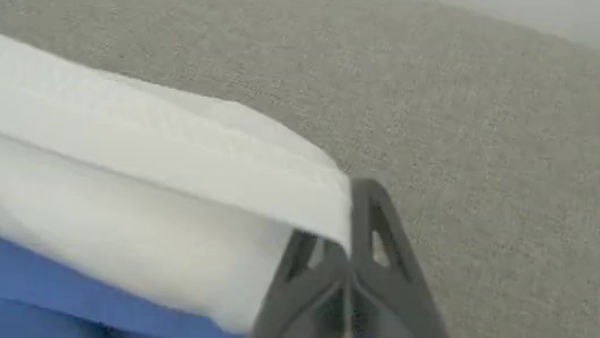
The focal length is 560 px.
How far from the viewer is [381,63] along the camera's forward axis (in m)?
0.325

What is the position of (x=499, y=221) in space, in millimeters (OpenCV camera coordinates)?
(92, 25, 257)

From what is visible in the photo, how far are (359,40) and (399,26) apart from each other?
3.2 centimetres

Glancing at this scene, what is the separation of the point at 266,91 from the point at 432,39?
11.4cm

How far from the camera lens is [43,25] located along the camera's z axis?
1.103 feet

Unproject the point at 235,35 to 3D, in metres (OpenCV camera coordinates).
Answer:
(-0.039, -0.080, 0.337)

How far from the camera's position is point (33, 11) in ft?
1.133

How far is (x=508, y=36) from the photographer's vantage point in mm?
349

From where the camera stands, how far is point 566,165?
281 millimetres

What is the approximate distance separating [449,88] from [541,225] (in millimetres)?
97

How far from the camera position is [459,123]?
0.296m

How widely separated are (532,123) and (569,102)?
0.034 metres

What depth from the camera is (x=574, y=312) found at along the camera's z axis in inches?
9.08

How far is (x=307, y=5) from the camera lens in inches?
14.22

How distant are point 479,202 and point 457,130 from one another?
0.152 ft

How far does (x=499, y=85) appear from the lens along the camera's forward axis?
318 mm

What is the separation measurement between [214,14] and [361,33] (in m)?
0.092

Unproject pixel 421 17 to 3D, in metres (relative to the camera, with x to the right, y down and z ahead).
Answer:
(0.080, -0.100, 0.360)
